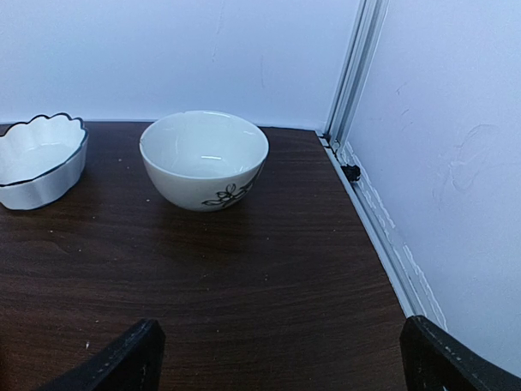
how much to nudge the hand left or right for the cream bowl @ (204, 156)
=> left by 81 mm
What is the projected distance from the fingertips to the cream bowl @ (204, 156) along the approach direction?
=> 226 mm
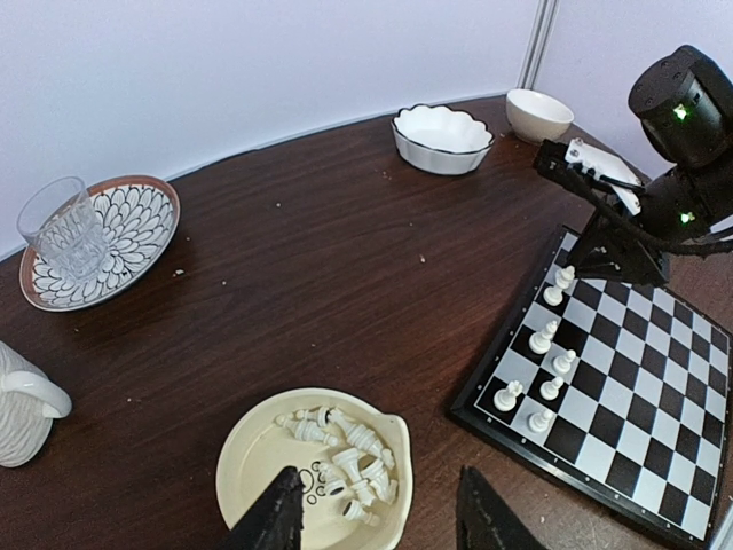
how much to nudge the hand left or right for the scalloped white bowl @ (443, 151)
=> right by 77 mm
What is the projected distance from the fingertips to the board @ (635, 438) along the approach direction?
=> 124 mm
